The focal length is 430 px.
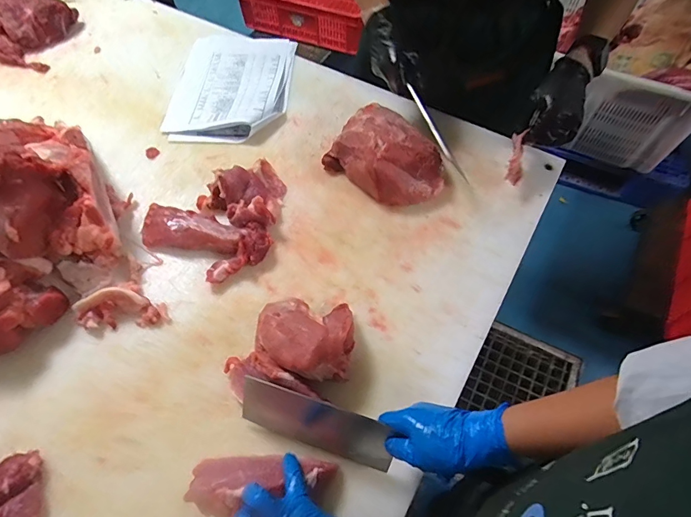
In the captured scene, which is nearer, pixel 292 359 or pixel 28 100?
pixel 292 359

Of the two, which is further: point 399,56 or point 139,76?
point 139,76

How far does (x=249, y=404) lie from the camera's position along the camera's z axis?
1.720 ft

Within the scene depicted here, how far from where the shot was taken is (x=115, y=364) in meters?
0.573

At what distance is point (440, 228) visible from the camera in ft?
2.245

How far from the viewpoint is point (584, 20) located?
30.56 inches

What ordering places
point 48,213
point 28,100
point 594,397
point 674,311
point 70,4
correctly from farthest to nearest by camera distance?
point 674,311 → point 70,4 → point 28,100 → point 48,213 → point 594,397

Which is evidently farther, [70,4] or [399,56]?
[70,4]

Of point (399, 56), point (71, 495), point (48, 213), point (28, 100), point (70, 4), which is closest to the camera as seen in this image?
point (71, 495)

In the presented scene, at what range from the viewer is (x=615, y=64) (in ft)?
3.863

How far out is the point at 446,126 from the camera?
791 mm

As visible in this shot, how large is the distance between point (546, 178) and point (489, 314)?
11.00 inches

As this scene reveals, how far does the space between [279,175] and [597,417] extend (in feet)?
1.882

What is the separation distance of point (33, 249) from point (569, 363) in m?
1.348

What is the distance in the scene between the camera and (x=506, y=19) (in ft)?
2.248

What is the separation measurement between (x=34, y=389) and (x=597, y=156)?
5.065 feet

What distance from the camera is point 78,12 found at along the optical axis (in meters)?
0.913

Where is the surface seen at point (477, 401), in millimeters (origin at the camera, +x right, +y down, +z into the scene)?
(389, 422, 1261)

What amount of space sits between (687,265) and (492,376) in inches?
23.42

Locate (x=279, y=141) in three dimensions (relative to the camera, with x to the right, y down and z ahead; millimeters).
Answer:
(-120, -214, 779)

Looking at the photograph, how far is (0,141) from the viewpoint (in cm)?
55.0

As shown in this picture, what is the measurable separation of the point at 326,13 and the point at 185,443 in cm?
158.3

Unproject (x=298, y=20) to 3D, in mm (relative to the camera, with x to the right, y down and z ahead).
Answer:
(-189, -948, 1698)
